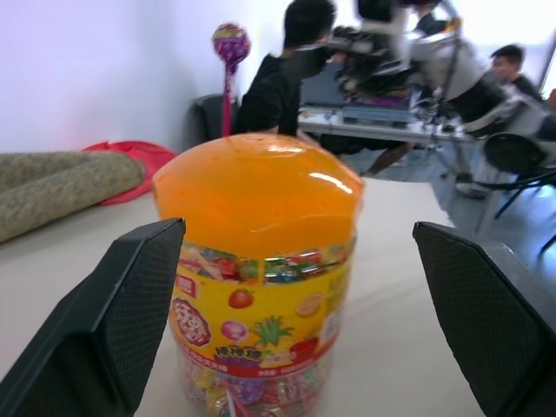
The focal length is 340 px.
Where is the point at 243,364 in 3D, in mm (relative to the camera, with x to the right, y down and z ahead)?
(-18, 92, 204)

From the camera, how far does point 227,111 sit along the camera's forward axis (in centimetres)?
24.7

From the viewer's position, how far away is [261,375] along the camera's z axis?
0.686 feet

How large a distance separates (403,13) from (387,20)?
0.058ft

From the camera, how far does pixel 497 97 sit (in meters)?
0.381

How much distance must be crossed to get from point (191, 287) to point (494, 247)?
153 millimetres

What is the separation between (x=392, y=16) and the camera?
0.349 meters

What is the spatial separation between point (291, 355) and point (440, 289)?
0.141 metres

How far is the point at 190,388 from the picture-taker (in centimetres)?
24.9

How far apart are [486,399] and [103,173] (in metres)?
0.611

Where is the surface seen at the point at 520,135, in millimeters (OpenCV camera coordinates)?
(278, -84, 381)

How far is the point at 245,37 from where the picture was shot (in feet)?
0.734

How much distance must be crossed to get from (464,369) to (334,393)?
0.239 m

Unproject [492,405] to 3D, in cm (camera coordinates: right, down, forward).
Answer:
(4.3, 3.8, 6.6)

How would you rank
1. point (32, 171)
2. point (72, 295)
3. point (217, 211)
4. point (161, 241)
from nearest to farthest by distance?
point (72, 295) < point (161, 241) < point (217, 211) < point (32, 171)

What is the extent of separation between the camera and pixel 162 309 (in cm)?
8.2

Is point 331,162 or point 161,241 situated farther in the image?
point 331,162

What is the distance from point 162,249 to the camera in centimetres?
8.3

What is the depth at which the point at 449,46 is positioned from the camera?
367 mm

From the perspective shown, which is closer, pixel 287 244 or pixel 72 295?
pixel 72 295

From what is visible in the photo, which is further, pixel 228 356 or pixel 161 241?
pixel 228 356

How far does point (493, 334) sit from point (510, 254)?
0.017 m

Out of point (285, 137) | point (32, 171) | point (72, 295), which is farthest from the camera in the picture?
point (32, 171)
